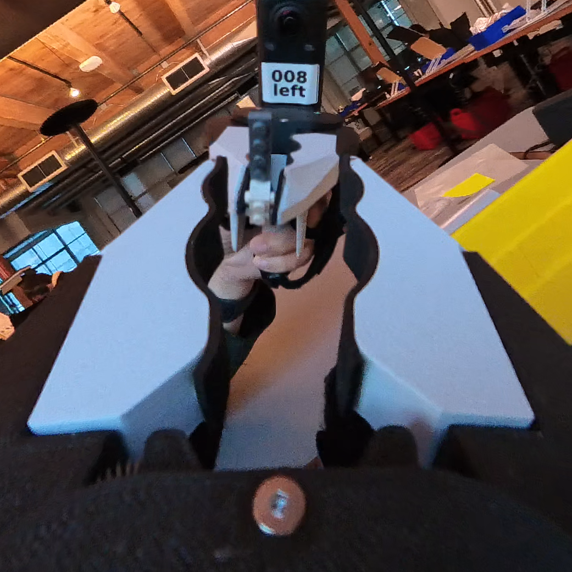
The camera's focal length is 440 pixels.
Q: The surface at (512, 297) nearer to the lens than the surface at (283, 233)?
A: Yep.
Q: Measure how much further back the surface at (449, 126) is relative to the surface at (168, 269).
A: Approximately 3.885 metres.
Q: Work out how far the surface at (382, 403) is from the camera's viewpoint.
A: Approximately 0.074 metres.
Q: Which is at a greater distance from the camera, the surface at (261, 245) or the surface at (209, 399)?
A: The surface at (261, 245).
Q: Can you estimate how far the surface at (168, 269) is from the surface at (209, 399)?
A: Approximately 0.026 metres.
